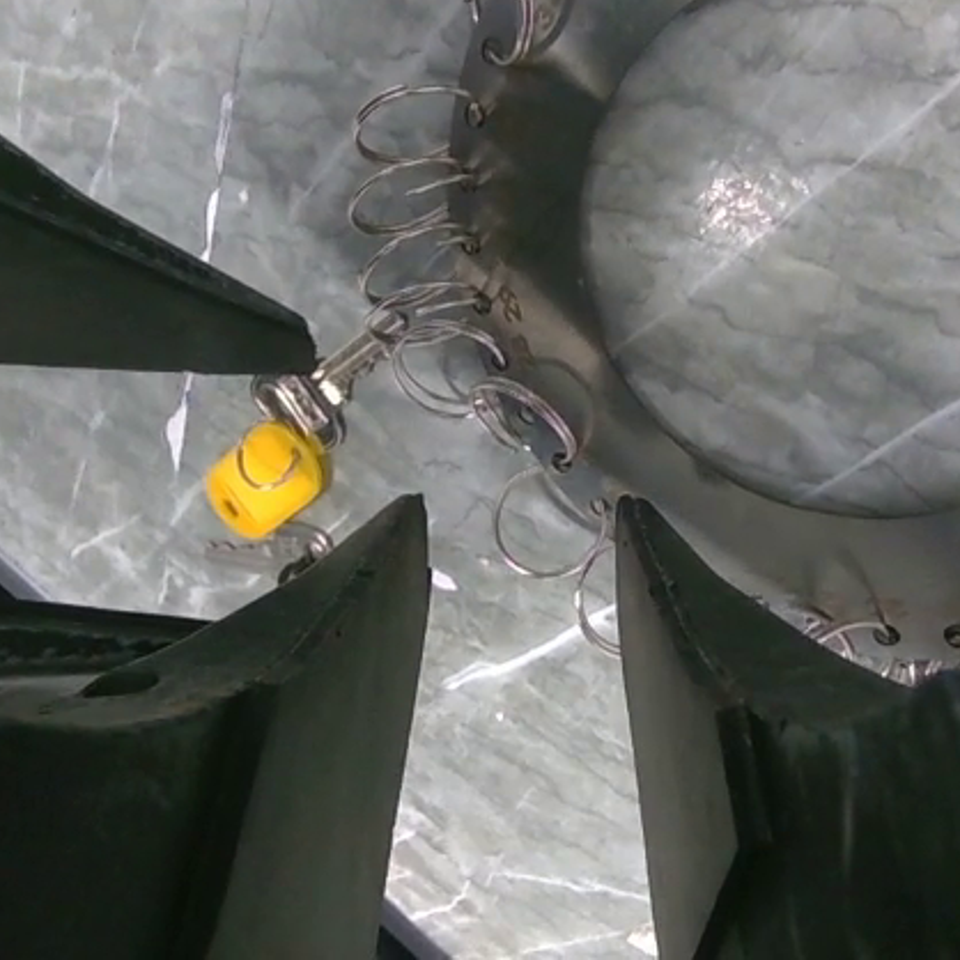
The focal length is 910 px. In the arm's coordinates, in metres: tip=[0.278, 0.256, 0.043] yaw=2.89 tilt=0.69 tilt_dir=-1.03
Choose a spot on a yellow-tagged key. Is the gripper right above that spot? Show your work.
Yellow-tagged key: pixel (269, 478)
Where the gripper would land: (603, 447)
Offset right in the image: about -0.086 m
Offset up in the image: about -0.027 m
Image right, in the arm's axes = (cos(yaw), sin(yaw)) = (cos(2.89), sin(2.89)) = (-0.969, 0.249)
Image up, in the arm's axes = (-sin(yaw), cos(yaw)) = (-0.249, -0.969)
Move = offset right * image right + offset up * image up = -0.086 * (-0.969, 0.249) + (-0.027) * (-0.249, -0.969) = (0.090, 0.005) m
Target = tip + move = (0.278, 0.256) + (0.090, 0.005) = (0.368, 0.261) m
Distance to move = sqrt(0.090^2 + 0.005^2) = 0.090 m
Lined up (within 0.02 m)? 0.090 >= 0.02, so no
